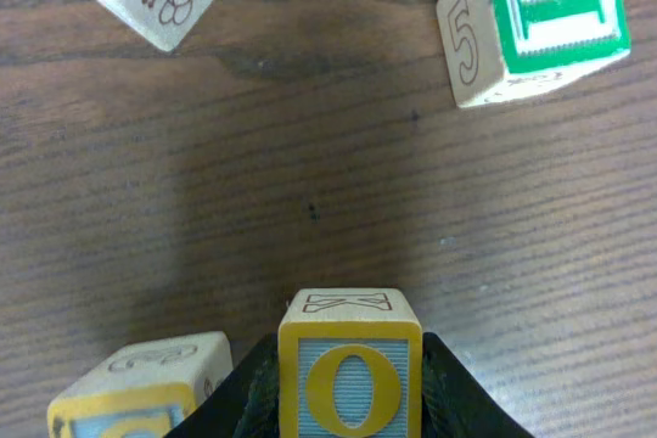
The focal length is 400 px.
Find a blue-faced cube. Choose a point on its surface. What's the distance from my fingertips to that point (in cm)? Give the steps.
Where the fingertips would meet: pixel (338, 359), depth ≈ 9.5 cm
Blue-faced cube: pixel (352, 333), depth ≈ 8.0 cm
Forward = object depth - fingertip depth = 8.0 - 9.5 = -1.5 cm
Right of the fingertips ≈ 0.3 cm
Down from the fingertips ≈ -1.0 cm
Total distance = √(forward² + right² + down²) = √((-1.5)² + 0.3² + (-1.0)²) = 1.8 cm
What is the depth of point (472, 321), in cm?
11.4
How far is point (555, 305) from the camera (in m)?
0.115
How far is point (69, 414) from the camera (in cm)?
7.9
